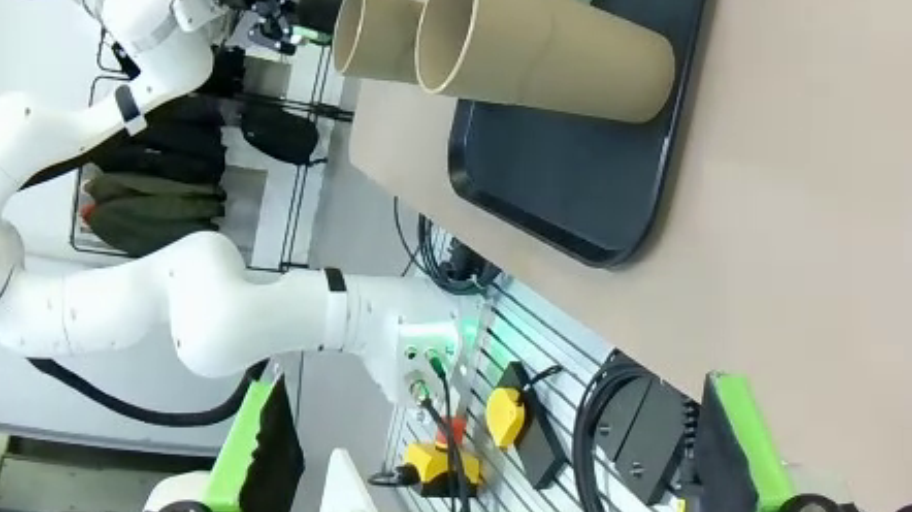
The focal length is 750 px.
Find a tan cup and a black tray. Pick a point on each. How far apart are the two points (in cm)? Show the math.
Tan cup: pixel (504, 40), depth ≈ 42.2 cm
Black tray: pixel (578, 182), depth ≈ 57.9 cm
Difference in the image plane ≈ 10.2 cm
Depth difference = 57.9 − 42.2 = 15.7 cm
Distance = √(difference in the image plane² + depth difference²) = √(10.2² + 15.7²) = 18.7 cm
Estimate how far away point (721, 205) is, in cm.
44.1
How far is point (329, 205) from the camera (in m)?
4.321
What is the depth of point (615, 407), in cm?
70.0
